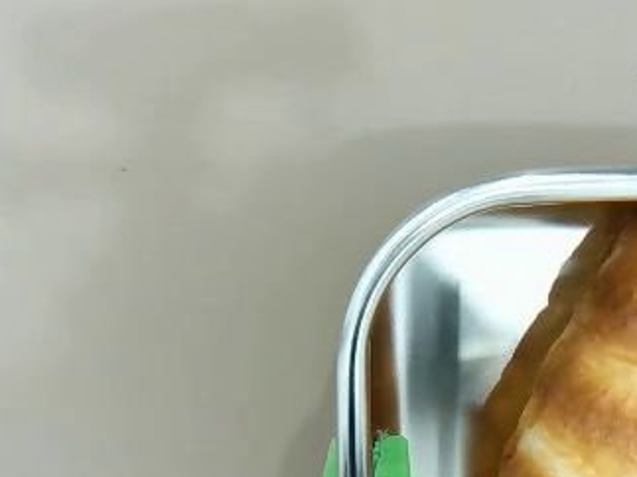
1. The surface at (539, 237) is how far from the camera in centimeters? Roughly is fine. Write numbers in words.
seventeen centimetres
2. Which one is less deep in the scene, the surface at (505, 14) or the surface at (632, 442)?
the surface at (632, 442)
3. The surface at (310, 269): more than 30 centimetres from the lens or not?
no
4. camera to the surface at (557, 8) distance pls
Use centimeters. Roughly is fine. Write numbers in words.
sixteen centimetres
